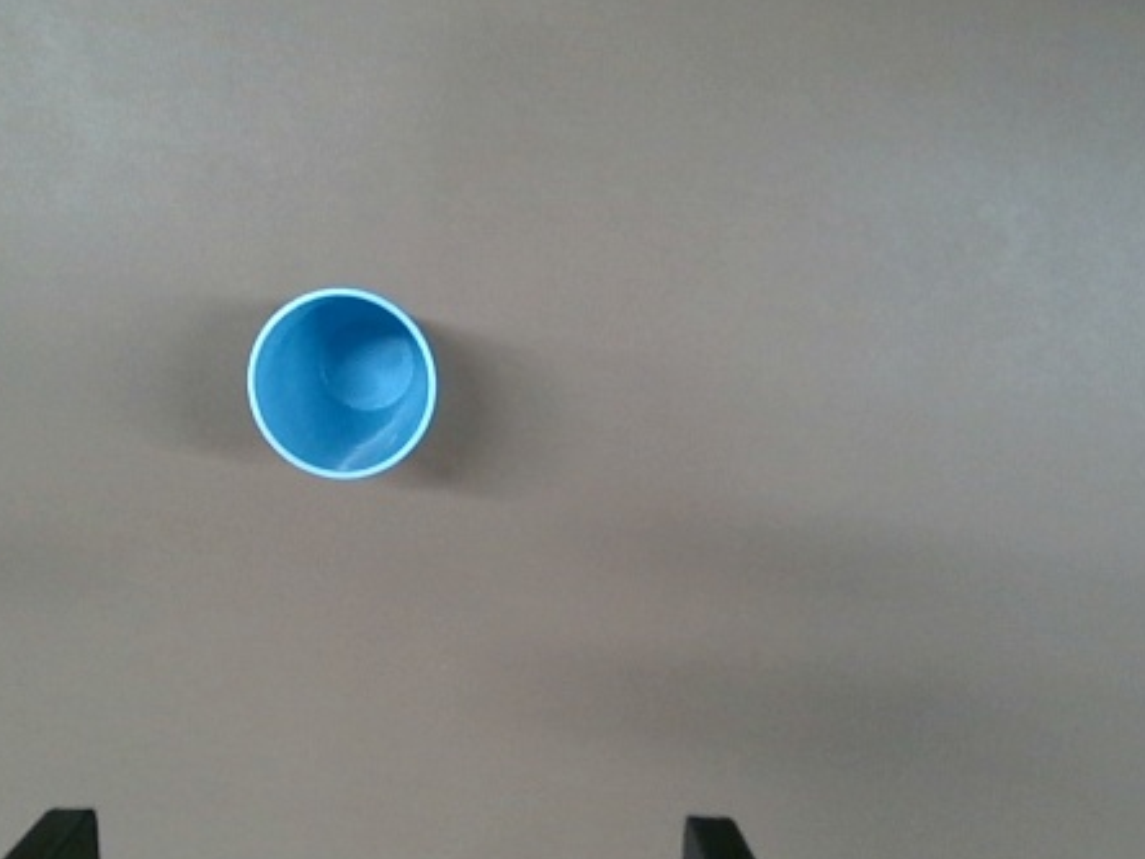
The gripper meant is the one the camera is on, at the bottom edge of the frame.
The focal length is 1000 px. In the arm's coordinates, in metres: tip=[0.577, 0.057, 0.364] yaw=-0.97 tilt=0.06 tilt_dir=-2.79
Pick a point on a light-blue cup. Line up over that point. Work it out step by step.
Light-blue cup: pixel (341, 367)
Going straight down, the gripper lands at: (447, 468)
Offset right in the image ≈ -0.054 m
Offset up in the image ≈ 0.054 m
Image right, in the arm's axes = (cos(yaw), sin(yaw)) = (cos(-0.97), sin(-0.97)) = (0.565, -0.825)
Image up, in the arm's axes = (-sin(yaw), cos(yaw)) = (0.825, 0.565)
Move = offset right × image right + offset up × image up = -0.054 × (0.565, -0.825) + 0.054 × (0.825, 0.565) = (0.014, 0.075) m
Target = tip + move = (0.577, 0.057) + (0.014, 0.075) = (0.591, 0.132) m
Distance to move = √(0.014² + 0.075²) = 0.076 m
Lined up to begin with (within 0.02 m)? 0.076 ≥ 0.02, so no
